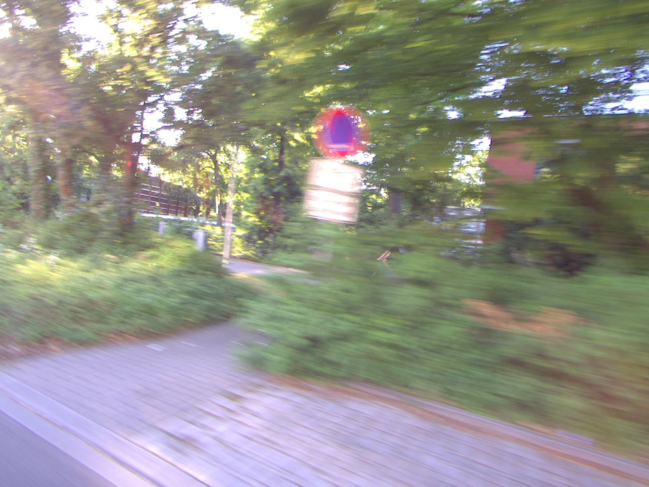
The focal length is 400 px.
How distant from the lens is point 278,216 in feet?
68.1

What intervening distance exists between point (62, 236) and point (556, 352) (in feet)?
31.7

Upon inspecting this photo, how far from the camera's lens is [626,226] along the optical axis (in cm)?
617

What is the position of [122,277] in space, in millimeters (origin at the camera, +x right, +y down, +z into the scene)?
(-3312, 537, 6476)

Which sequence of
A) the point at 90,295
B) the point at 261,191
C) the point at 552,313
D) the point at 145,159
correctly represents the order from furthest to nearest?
1. the point at 261,191
2. the point at 145,159
3. the point at 90,295
4. the point at 552,313

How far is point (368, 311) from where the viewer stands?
4.53 metres

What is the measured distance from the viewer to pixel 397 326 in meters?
4.31

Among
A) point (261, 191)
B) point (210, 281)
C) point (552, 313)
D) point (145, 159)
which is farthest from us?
point (261, 191)

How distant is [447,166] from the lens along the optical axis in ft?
14.9

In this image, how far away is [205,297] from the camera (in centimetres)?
700

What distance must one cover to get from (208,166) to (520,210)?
4160 centimetres

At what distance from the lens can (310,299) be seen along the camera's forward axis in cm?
986

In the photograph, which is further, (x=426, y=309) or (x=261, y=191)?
(x=261, y=191)

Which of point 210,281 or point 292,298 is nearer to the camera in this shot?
point 292,298

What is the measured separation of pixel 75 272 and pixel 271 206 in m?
15.4

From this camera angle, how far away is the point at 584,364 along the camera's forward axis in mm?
3714

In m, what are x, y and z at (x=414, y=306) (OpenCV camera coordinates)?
(0.88, 0.59, 3.93)

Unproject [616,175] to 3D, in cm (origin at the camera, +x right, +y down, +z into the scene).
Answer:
(422, -94, 593)

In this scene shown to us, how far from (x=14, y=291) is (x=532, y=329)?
19.8 feet

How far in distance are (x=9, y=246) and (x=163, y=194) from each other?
60.5 m

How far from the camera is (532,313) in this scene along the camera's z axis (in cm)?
424

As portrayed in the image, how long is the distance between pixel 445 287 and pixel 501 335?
0.82m

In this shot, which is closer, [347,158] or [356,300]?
[356,300]
